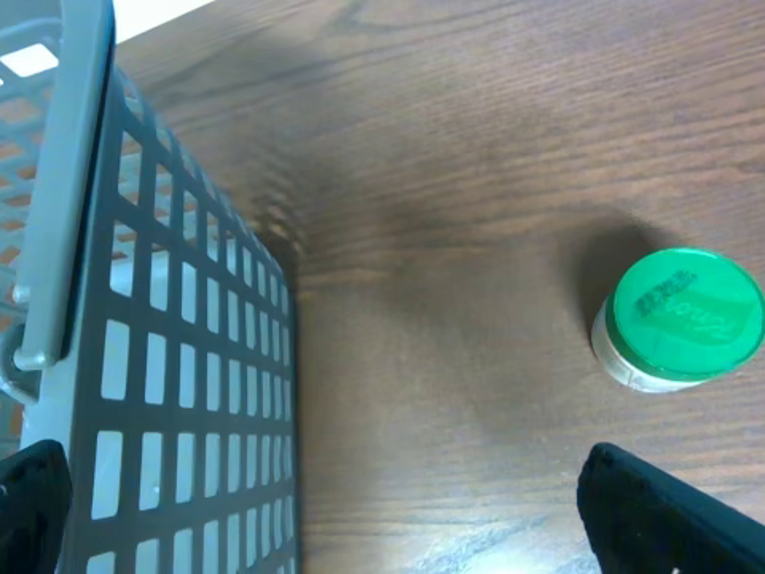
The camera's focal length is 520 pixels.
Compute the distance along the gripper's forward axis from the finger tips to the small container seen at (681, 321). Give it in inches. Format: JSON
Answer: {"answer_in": 5.8}
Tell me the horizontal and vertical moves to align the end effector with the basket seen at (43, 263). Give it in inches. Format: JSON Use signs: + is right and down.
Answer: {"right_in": -2.8, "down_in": -0.8}
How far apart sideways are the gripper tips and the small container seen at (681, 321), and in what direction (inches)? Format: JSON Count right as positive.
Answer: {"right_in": 6.8}
